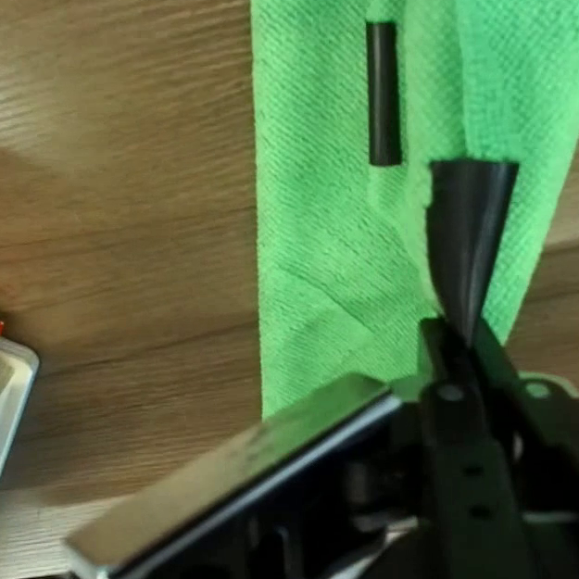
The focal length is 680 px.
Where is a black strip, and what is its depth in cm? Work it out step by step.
Pixel: (470, 217)
Opposite edges: (440, 305), (475, 159)
Span in the image = sqrt((475 - 440)**2 + (305 - 159)**2) = 150 px
Physical span ~ 3.4 cm
Distance from the camera = focal length * physical span / span in the image = 680 * 3.4 / 150 = 15.4 cm
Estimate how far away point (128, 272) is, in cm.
29.1
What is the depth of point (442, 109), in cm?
16.1
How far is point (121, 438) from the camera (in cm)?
34.8
